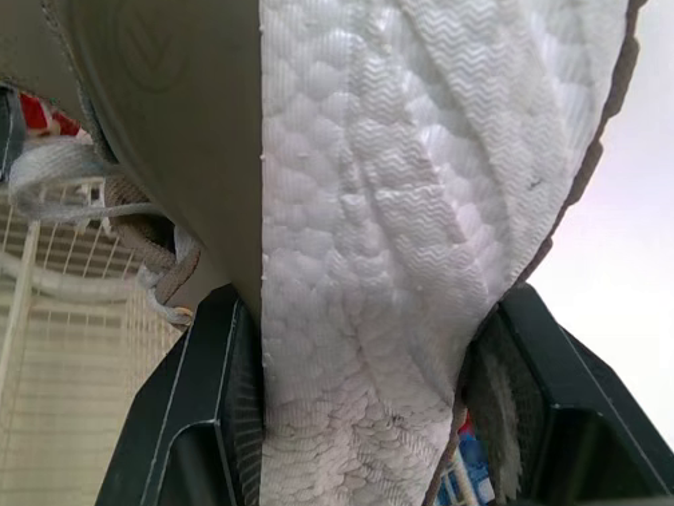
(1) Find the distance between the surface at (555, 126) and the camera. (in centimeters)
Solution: That's 6.3 centimeters.
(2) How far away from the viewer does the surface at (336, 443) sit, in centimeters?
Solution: 9.2 centimeters or so.
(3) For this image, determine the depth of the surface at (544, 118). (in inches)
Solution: 2.5 inches or so.
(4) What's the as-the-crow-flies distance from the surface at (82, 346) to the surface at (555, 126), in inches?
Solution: My estimate is 15.8 inches.
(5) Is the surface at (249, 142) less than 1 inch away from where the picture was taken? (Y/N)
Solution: N
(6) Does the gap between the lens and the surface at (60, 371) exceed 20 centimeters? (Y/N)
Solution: Y
